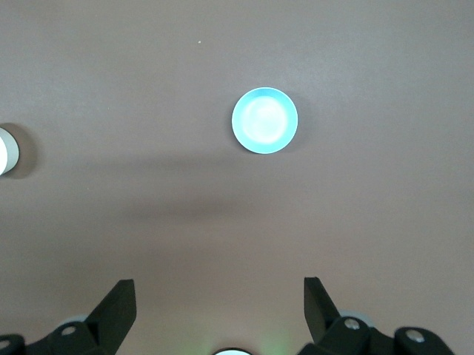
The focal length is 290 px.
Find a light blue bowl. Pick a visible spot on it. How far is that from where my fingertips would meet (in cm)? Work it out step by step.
Where the fingertips would meet: at (219, 282), depth: about 16.4 cm
Light blue bowl: at (265, 115), depth: about 55.4 cm
Forward = object depth - fingertip depth = 55.4 - 16.4 = 39.0 cm
Right of the fingertips: about 6.2 cm
Down from the fingertips: about -18.3 cm
Total distance = sqrt(forward^2 + right^2 + down^2) = sqrt(39.0^2 + 6.2^2 + (-18.3)^2) = 43.5 cm
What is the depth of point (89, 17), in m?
0.539
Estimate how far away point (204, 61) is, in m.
0.547
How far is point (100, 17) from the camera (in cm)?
53.8
